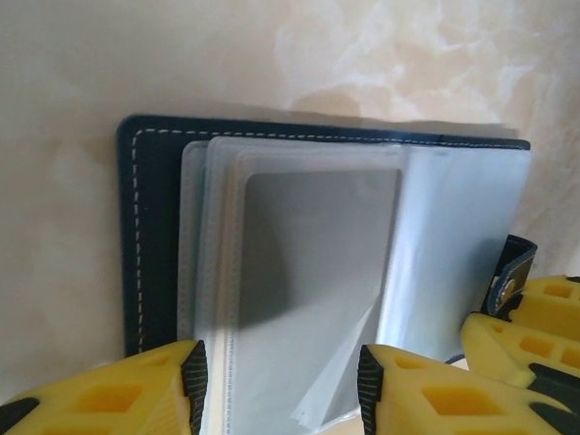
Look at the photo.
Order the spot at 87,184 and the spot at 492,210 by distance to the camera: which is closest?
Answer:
the spot at 87,184
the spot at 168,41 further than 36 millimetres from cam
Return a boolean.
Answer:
true
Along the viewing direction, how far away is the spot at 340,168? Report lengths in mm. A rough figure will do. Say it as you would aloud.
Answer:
one hundred one millimetres
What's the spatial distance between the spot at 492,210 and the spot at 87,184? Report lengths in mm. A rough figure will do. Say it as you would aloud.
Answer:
one hundred forty millimetres
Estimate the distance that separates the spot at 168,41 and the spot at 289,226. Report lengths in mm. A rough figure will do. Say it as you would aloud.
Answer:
fifty millimetres
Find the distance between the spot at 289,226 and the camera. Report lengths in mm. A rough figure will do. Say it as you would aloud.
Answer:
ninety-seven millimetres
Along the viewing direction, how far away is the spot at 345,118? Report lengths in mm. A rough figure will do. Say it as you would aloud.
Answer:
one hundred fourteen millimetres
